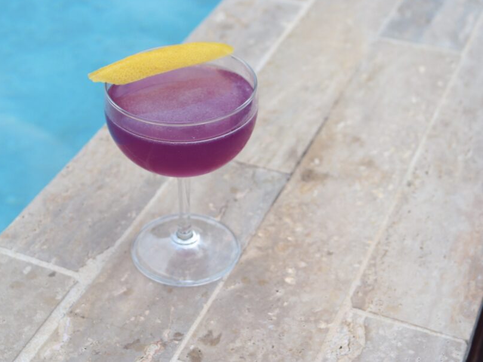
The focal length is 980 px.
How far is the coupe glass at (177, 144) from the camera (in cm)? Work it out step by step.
Edge pixels: (186, 66), (186, 287)
Real size ≈ 15.5 cm
Apparent size = 287 − 66 = 221 px
Distance from the camera = focal length × real size / apparent size = 980 × 15.5 / 221 = 68.7 cm
